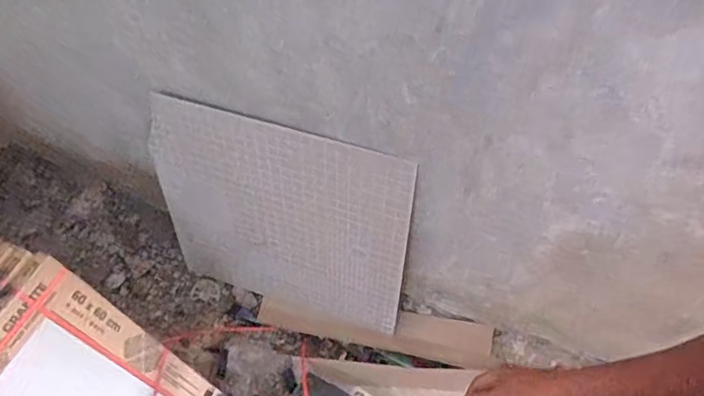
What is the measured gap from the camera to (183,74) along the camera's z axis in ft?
3.438

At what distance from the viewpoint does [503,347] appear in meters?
1.295

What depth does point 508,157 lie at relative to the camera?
2.771ft

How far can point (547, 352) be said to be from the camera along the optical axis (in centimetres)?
126.6

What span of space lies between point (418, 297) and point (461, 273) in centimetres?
19.7

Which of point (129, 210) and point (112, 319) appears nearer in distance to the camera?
point (112, 319)

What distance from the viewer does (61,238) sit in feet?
5.447

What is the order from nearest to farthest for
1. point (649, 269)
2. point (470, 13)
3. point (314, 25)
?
point (470, 13) → point (314, 25) → point (649, 269)

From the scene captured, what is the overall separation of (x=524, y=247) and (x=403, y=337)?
45.9 centimetres

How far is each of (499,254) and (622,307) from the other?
0.242 m

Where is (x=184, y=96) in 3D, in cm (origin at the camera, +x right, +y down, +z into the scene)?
(-32.6, -19.7, 107.2)

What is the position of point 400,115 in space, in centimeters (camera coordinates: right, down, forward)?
(7.7, -13.2, 87.7)

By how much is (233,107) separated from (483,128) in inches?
18.76

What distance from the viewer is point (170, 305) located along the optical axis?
147.7 centimetres

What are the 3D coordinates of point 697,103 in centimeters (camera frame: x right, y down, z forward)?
(40.6, -11.1, 64.8)

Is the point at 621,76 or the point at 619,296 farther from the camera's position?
the point at 619,296

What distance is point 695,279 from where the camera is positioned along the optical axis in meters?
0.891

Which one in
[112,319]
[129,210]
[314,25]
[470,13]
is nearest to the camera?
[470,13]

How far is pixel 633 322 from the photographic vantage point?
1.043 metres

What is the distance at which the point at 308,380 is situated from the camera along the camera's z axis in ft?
4.083

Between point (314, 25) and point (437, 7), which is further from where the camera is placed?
point (314, 25)

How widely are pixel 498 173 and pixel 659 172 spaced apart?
0.737 ft

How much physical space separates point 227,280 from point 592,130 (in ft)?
3.411
